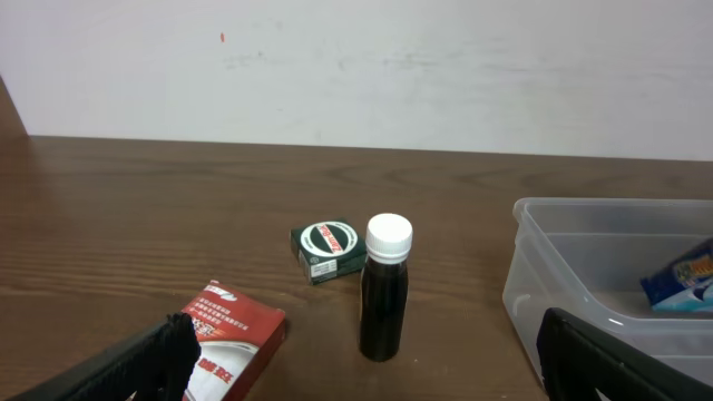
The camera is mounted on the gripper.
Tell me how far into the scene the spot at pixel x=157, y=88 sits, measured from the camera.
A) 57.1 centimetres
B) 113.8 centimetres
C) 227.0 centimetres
A
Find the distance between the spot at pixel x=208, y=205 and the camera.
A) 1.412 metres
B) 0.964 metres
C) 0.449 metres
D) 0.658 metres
C
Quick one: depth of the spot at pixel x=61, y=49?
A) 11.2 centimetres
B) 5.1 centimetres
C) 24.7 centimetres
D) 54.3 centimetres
D
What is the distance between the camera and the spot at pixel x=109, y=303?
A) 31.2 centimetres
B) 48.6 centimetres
A
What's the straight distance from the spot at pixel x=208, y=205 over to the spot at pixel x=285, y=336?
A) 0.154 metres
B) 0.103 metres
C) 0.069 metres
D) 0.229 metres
D
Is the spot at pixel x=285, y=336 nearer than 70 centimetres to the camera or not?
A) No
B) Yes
B
